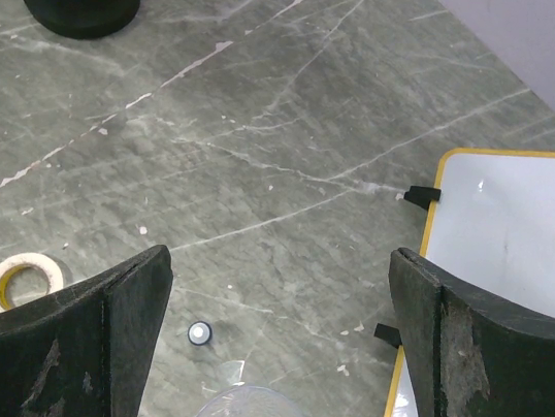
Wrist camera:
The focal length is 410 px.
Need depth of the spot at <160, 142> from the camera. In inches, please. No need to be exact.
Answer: 16 inches
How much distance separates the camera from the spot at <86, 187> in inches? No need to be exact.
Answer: 16 inches
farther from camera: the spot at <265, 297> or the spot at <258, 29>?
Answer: the spot at <258, 29>
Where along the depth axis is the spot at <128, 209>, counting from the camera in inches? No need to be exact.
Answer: 16 inches
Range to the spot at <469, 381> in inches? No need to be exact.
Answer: 3 inches
